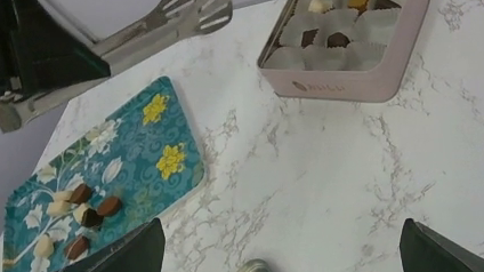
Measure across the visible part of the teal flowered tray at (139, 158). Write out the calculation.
True size ≈ 37.7 cm
Opposite edges: (3, 261), (188, 124)
Apparent size = √((188 − 3)² + (261 − 124)²) = 230 px
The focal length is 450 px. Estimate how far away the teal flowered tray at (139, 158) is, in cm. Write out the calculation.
Distance = focal length × true size / apparent size = 450 × 37.7 / 230 = 73.8 cm
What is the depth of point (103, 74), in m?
0.404
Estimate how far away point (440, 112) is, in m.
0.494
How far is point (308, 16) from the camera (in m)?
0.630
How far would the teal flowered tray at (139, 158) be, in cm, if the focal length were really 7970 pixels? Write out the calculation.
Distance = focal length × true size / apparent size = 7970 × 37.7 / 230 = 1306.4 cm
